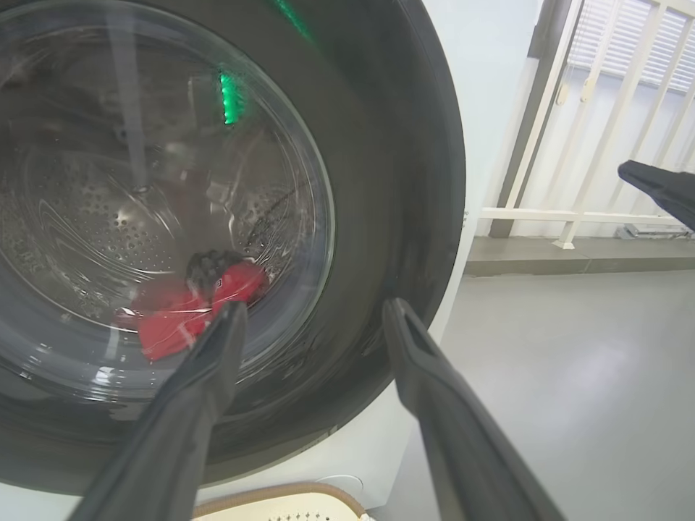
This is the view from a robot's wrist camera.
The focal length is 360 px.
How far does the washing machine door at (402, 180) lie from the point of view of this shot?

about 25.3 cm

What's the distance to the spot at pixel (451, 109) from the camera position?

about 23.3 cm

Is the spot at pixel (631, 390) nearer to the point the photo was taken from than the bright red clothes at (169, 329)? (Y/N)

N

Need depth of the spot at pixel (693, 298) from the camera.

about 139.9 cm

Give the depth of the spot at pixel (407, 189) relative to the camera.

about 25.7 cm

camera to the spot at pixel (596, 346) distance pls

about 107.5 cm

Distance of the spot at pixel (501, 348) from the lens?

about 102.7 cm

